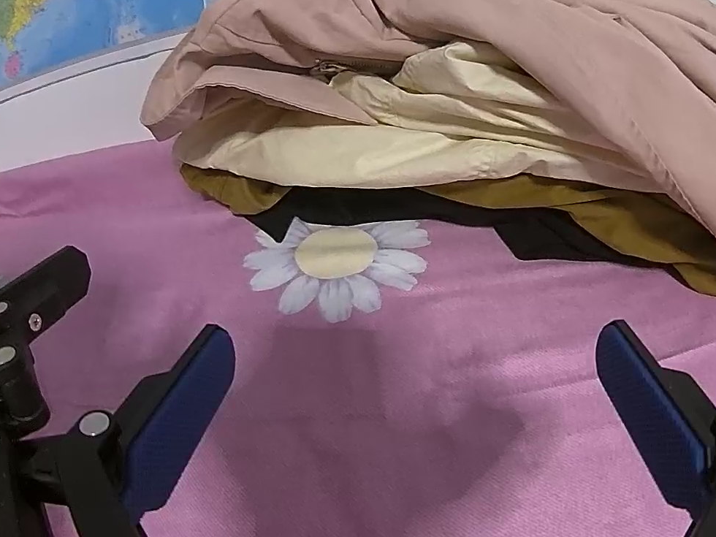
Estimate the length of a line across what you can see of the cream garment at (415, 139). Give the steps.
Actual size ~ 8.5 cm
Edge pixels: (415, 186), (417, 54)
Size in the image = sqrt((417 - 415)**2 + (186 - 54)**2) = 132 px
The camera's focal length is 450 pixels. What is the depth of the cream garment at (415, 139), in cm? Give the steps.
Depth = focal length * actual size / size in the image = 450 * 8.5 / 132 = 29.0 cm
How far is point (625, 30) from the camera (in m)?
0.229
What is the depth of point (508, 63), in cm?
25.4
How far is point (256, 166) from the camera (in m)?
0.319
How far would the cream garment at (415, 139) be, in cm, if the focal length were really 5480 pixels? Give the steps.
Depth = focal length * actual size / size in the image = 5480 * 8.5 / 132 = 352.9 cm
